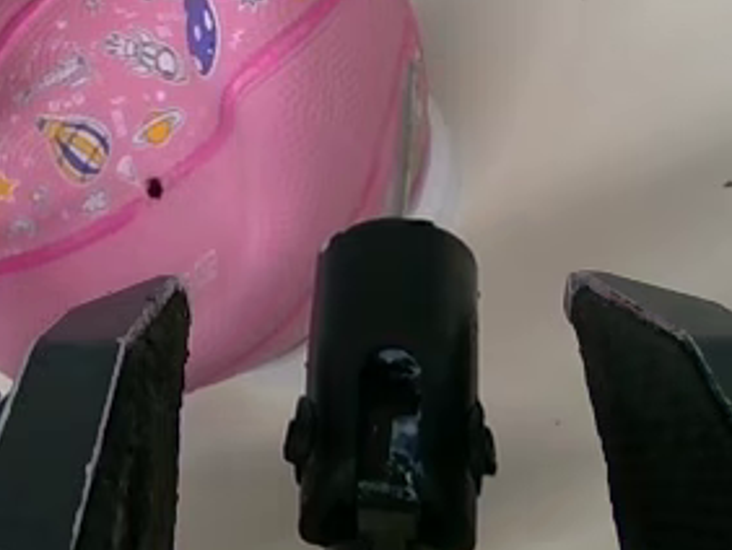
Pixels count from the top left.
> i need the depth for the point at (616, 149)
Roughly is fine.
about 28 centimetres
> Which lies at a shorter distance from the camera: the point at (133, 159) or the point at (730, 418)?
the point at (730, 418)
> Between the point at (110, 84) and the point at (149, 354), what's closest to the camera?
the point at (149, 354)
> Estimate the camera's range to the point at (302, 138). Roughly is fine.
about 25 centimetres
